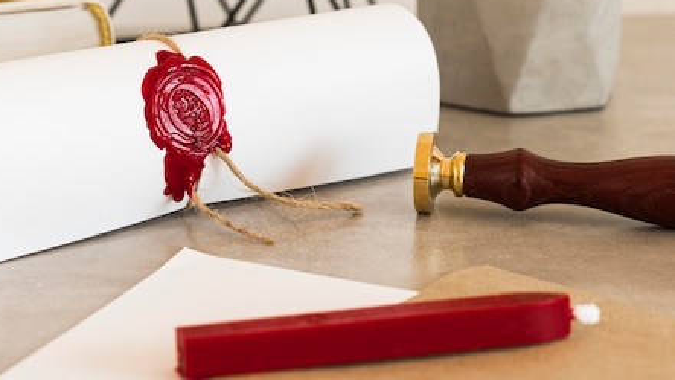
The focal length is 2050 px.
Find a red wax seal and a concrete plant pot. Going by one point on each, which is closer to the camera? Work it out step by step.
Red wax seal: pixel (185, 118), depth: about 68.2 cm
Concrete plant pot: pixel (523, 17), depth: about 80.8 cm
Depths: 68.2 < 80.8
Closer: red wax seal
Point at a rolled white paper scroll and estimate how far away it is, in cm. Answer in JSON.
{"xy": [99, 142], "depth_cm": 67.1}
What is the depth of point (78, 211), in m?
0.672
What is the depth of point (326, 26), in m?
0.730
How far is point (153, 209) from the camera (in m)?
0.691
